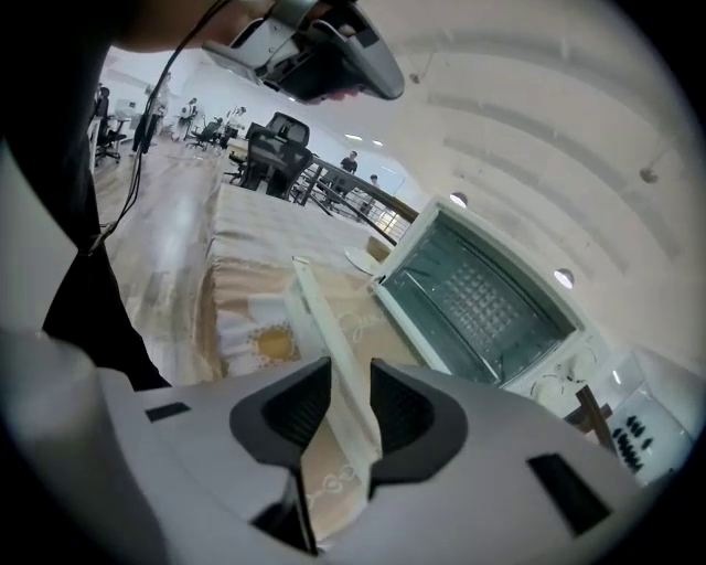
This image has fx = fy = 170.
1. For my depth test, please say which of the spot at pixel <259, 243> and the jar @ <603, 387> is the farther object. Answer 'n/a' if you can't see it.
n/a
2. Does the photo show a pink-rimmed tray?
No.
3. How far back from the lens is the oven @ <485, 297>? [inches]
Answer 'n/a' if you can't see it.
10.8 inches.
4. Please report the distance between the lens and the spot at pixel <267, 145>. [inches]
36.5 inches.
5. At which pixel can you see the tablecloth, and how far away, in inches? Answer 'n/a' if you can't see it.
<238, 276>, 9.2 inches
